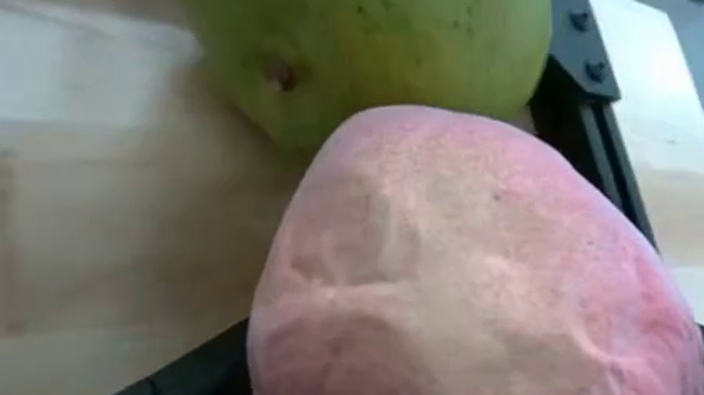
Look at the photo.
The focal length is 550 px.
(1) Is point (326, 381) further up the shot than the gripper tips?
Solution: No.
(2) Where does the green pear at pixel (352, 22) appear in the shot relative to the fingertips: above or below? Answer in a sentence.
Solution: The green pear at pixel (352, 22) appears above the fingertips in the shot.
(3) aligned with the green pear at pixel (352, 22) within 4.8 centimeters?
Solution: No.
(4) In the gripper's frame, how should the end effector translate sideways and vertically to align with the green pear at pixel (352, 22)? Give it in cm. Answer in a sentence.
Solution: In the tool frame, pointing the fingers straight at the green pear at pixel (352, 22) calls for a shift of 2.1 centimeters left and 5.7 centimeters up.
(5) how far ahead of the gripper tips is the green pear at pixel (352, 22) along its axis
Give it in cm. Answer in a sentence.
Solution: The approach depth from the fingertips to the green pear at pixel (352, 22) is about 1.3 centimeters.
